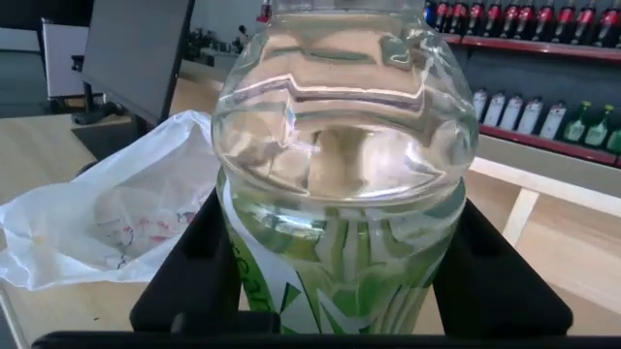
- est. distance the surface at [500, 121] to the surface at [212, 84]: 170 centimeters
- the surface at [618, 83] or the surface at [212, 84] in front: The surface at [212, 84]
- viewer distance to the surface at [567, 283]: 39 centimeters
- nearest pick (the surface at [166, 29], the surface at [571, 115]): The surface at [166, 29]
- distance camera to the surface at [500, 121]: 180 centimeters
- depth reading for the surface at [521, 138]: 168 centimeters
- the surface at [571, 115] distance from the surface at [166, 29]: 195 centimeters
